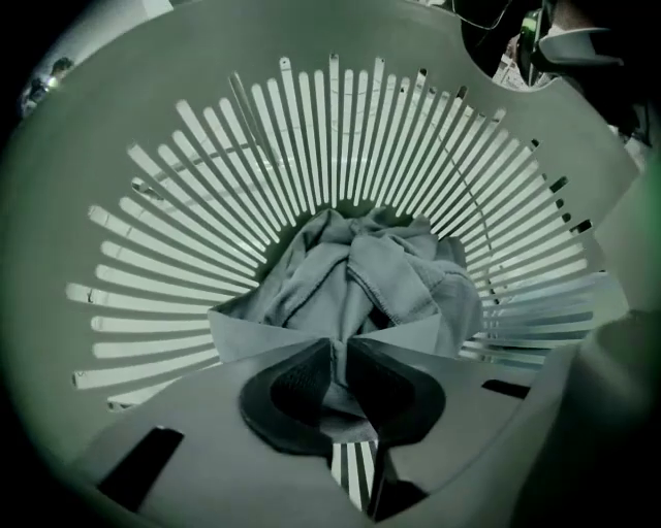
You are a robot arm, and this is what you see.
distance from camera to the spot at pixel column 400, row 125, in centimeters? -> approximately 12.3 centimeters
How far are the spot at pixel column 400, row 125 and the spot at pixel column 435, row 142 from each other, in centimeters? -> approximately 4.2 centimeters
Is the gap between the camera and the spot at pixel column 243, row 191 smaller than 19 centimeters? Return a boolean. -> true
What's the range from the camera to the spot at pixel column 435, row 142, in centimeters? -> approximately 12.5 centimeters
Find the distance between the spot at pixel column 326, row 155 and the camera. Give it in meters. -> approximately 0.154 meters
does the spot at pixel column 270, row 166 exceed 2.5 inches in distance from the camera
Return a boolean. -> true
